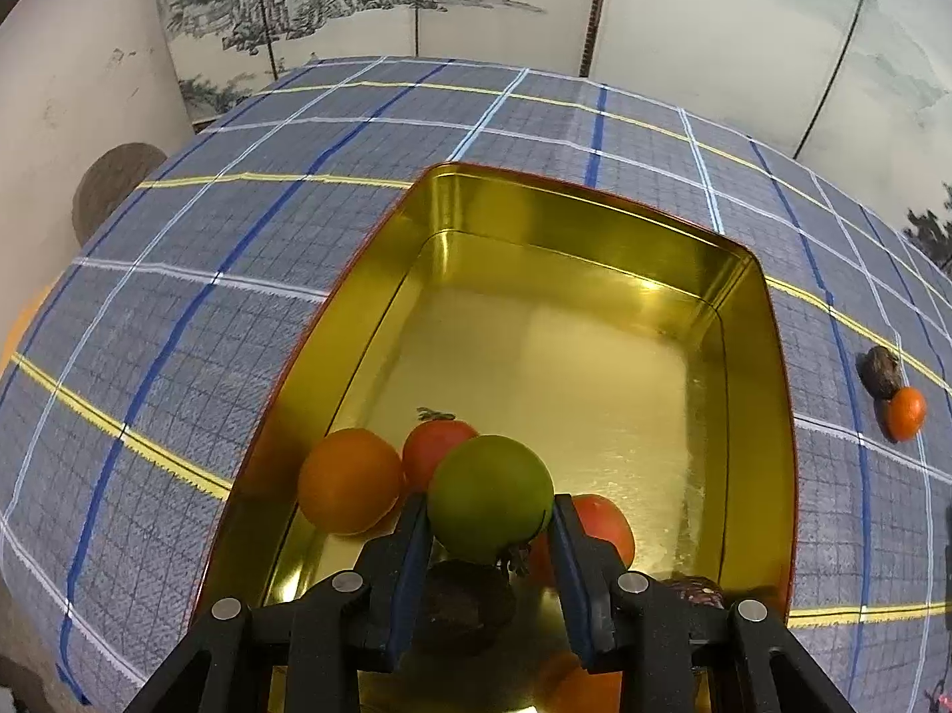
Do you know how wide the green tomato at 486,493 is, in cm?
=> 3.6
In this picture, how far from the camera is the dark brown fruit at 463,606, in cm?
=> 11.4
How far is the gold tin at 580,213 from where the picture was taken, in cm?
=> 18.8
